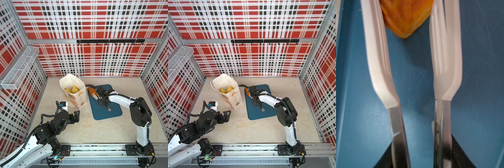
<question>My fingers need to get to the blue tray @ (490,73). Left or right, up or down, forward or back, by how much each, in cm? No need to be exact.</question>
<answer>Right: 10 cm, up: 4 cm, forward: 6 cm</answer>
